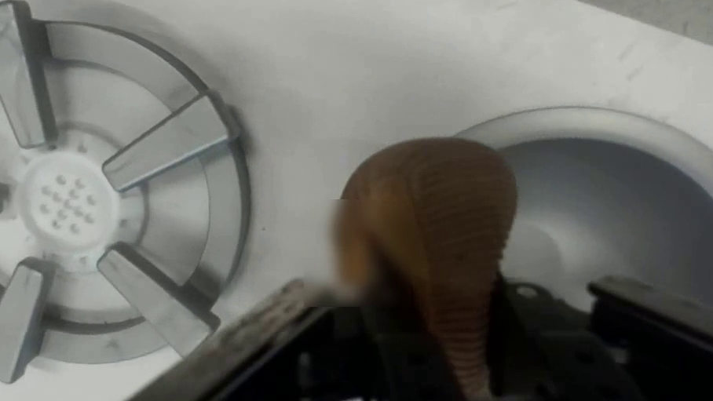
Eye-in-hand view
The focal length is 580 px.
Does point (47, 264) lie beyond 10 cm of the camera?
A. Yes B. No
A
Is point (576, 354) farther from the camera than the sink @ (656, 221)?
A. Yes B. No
B
